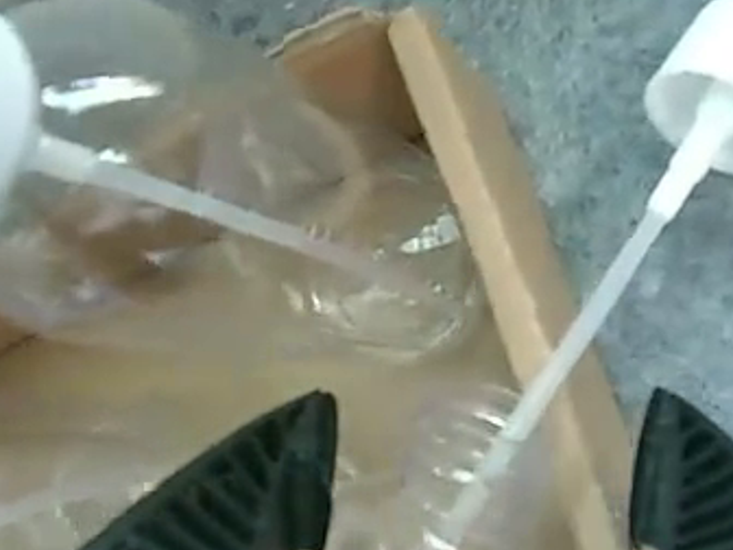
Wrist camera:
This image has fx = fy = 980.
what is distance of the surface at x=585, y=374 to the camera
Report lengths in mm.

151 millimetres.

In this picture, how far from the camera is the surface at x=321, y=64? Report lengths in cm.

16.3 centimetres.

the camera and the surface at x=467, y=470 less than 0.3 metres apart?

Yep.

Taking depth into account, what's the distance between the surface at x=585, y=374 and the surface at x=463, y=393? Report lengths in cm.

3.5 centimetres.

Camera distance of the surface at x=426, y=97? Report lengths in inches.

5.9 inches.

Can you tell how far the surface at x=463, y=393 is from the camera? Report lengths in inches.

7.2 inches.

